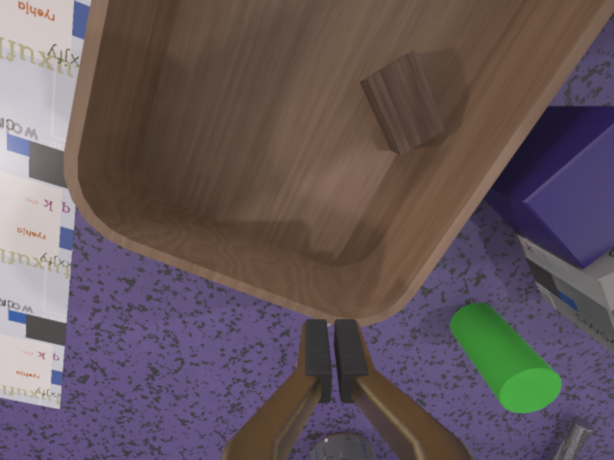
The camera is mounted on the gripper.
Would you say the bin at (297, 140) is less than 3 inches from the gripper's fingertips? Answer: No.
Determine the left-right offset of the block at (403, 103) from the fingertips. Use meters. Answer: Right 0.03 meters.
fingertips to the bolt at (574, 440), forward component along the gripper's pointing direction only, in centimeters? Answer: 6 centimeters.
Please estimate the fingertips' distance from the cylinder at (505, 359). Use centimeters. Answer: 11 centimeters.
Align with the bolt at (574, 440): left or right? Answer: Right.
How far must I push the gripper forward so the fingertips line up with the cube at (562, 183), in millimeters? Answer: 24 millimeters.
